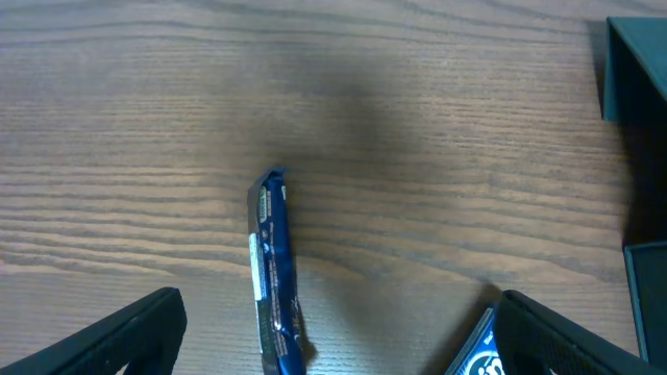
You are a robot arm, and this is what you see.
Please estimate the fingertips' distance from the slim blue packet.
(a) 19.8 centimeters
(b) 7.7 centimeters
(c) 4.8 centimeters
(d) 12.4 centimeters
(d) 12.4 centimeters
